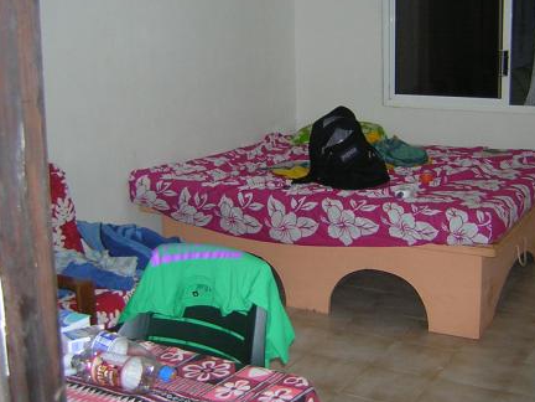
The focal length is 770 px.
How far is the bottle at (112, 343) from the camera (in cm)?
174.5
